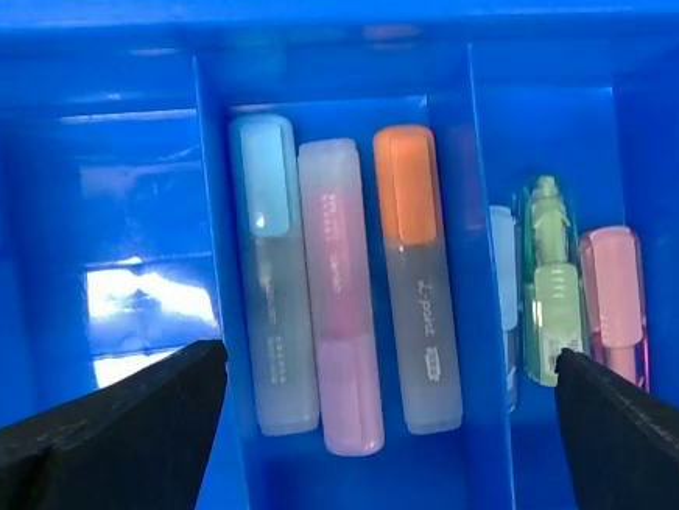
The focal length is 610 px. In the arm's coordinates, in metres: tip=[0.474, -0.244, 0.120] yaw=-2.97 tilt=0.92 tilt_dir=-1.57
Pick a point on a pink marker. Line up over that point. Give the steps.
Pink marker: pixel (329, 162)
Spot straight below the gripper: (351, 341)
Offset right in the image: about -0.009 m
Offset up in the image: about 0.065 m
Image right, in the arm's axes = (cos(yaw), sin(yaw)) = (cos(-2.97), sin(-2.97)) = (-0.985, -0.171)
Image up, in the arm's axes = (-sin(yaw), cos(yaw)) = (0.171, -0.985)
Move = offset right * image right + offset up * image up = -0.009 * (-0.985, -0.171) + 0.065 * (0.171, -0.985) = (0.020, -0.062) m
New position = tip + move = (0.474, -0.244) + (0.020, -0.062) = (0.494, -0.306) m
Length of the move = sqrt(0.020^2 + (-0.062)^2) = 0.065 m
Already lined up (within 0.02 m)? 0.065 >= 0.02, so no
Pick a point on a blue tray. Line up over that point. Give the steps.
Blue tray: pixel (77, 240)
Spot straight below the gripper: (351, 341)
Offset right in the image: about -0.099 m
Offset up in the image: about 0.036 m
Image right, in the arm's axes = (cos(yaw), sin(yaw)) = (cos(-2.97), sin(-2.97)) = (-0.985, -0.171)
Image up, in the arm's axes = (-sin(yaw), cos(yaw)) = (0.171, -0.985)
Move = offset right * image right + offset up * image up = -0.099 * (-0.985, -0.171) + 0.036 * (0.171, -0.985) = (0.104, -0.019) m
New position = tip + move = (0.474, -0.244) + (0.104, -0.019) = (0.578, -0.263) m
Length of the move = sqrt(0.104^2 + (-0.019)^2) = 0.106 m
Already lined up (within 0.02 m)? 0.106 >= 0.02, so no
